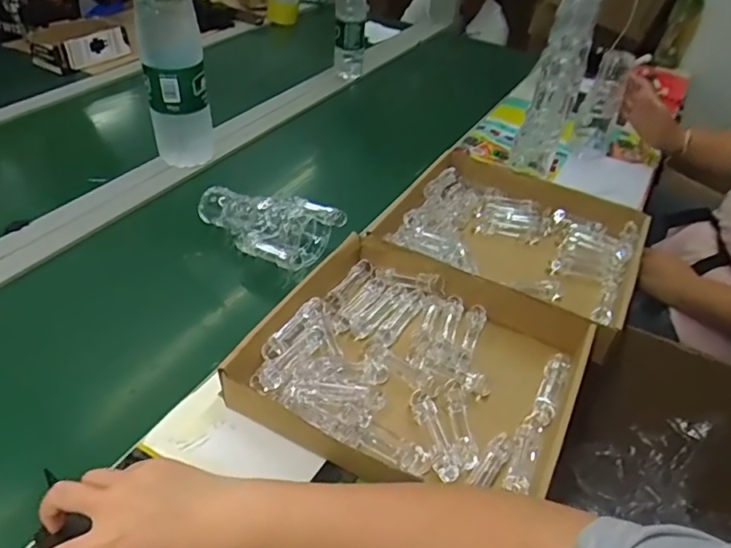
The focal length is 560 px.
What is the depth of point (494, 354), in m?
0.56
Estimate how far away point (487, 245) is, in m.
0.74
